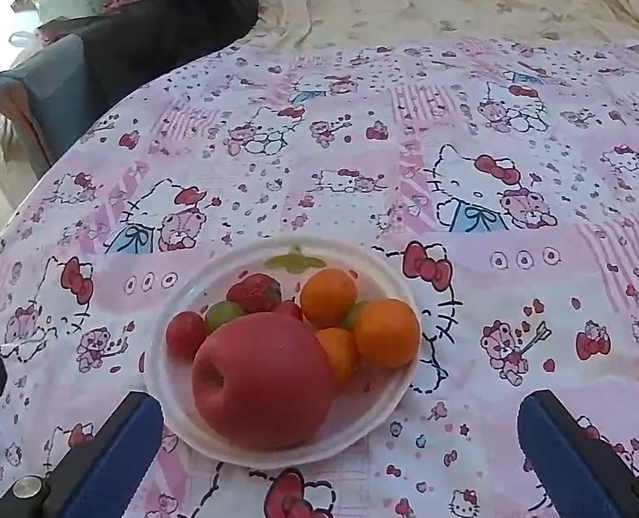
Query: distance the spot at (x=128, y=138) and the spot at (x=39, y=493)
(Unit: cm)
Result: approx. 54.9 cm
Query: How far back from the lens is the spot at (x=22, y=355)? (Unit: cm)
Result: approx. 30.2 cm
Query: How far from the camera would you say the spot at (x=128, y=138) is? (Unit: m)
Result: approx. 0.529 m
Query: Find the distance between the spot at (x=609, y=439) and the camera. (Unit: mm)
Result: approx. 198 mm
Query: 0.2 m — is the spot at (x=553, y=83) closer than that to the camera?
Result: no
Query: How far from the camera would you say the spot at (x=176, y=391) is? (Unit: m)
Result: approx. 0.284 m
